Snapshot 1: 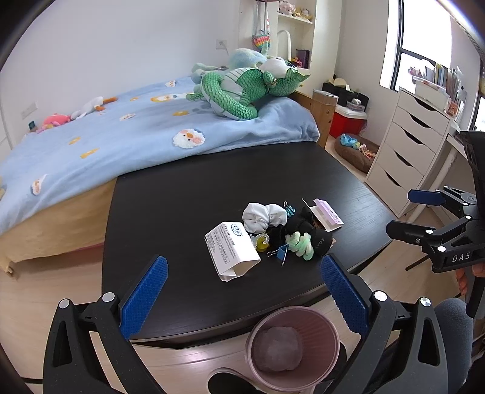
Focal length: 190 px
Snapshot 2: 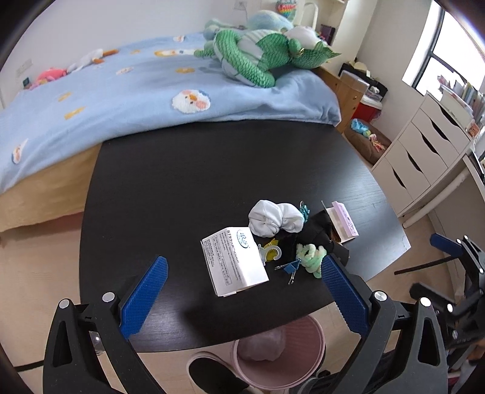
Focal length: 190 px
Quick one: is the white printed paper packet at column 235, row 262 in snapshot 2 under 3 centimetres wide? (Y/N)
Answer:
N.
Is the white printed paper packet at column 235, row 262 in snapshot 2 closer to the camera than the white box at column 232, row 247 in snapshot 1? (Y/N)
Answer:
Y.
